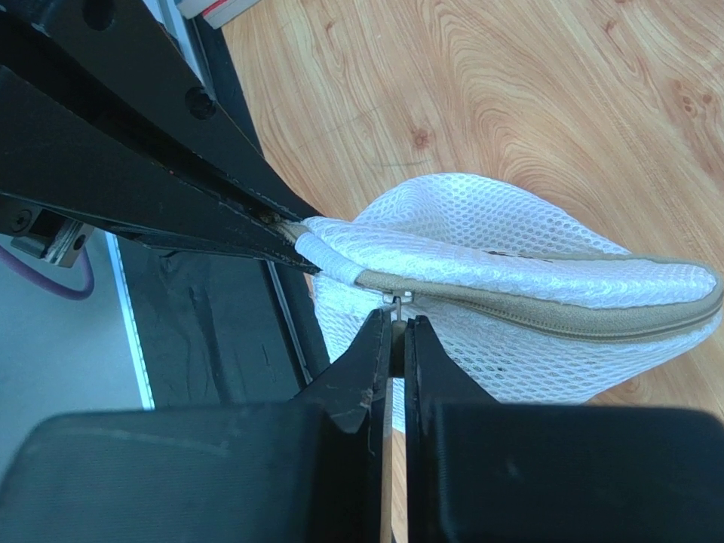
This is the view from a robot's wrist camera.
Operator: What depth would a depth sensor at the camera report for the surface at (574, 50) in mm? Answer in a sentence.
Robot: The estimated depth of the surface at (574, 50) from the camera is 306 millimetres.
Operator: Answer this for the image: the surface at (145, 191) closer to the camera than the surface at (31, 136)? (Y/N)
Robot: N
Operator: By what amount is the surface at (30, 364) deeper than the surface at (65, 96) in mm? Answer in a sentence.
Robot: The depth gap between the surface at (65, 96) and the farther surface at (30, 364) is 328 millimetres.
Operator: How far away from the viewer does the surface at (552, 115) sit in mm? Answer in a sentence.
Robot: The range from the camera to the surface at (552, 115) is 304 millimetres.
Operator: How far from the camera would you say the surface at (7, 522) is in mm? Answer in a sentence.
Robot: The distance from the camera to the surface at (7, 522) is 32 millimetres.
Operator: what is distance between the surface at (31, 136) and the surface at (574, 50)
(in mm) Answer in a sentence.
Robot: The estimated distance from the surface at (574, 50) to the surface at (31, 136) is 314 millimetres.
